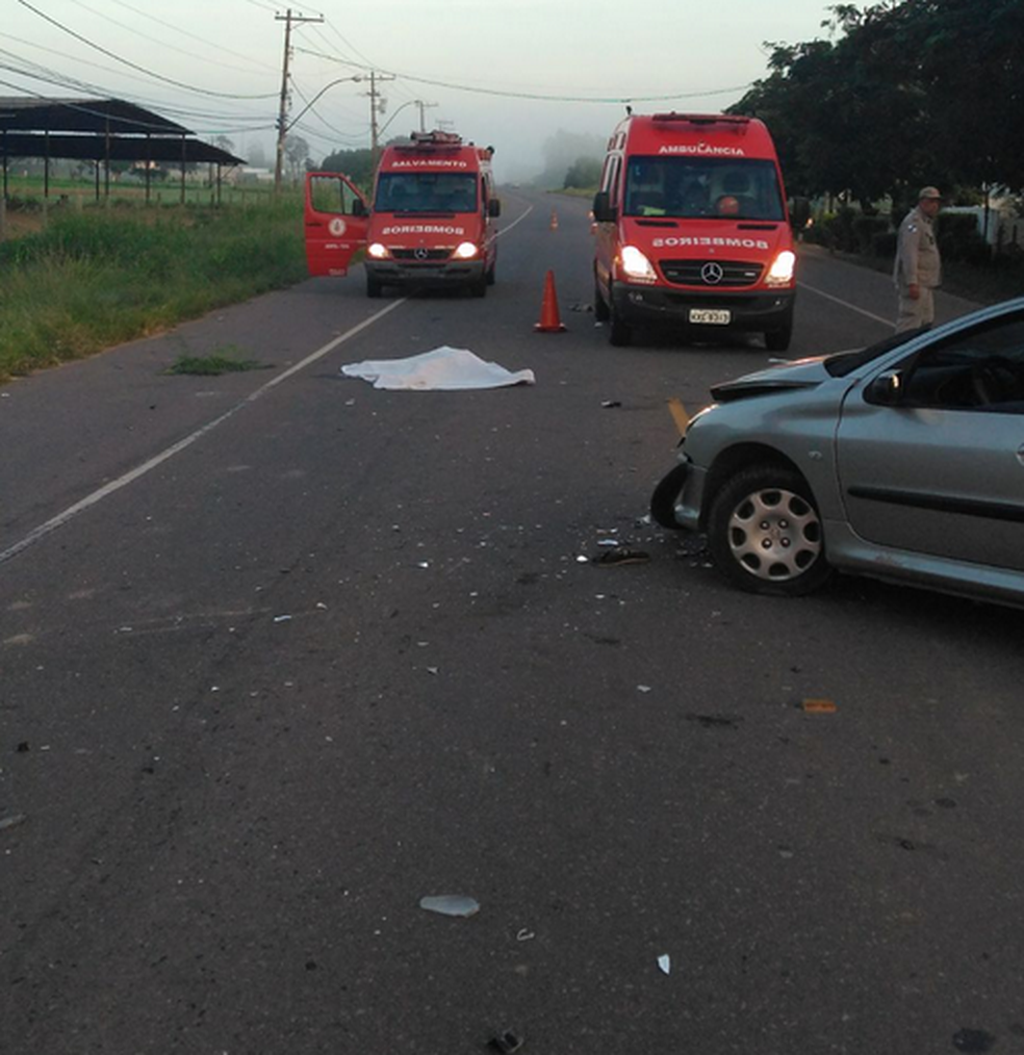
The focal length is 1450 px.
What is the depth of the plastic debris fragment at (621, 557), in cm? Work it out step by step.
Edges: (593, 557), (650, 557)
True size ~ 29.1 cm
Size in pixels = 650 - 593 = 57 px
Distance from the camera = focal length * true size / size in pixels = 1450 * 29.1 / 57 = 740.3 cm
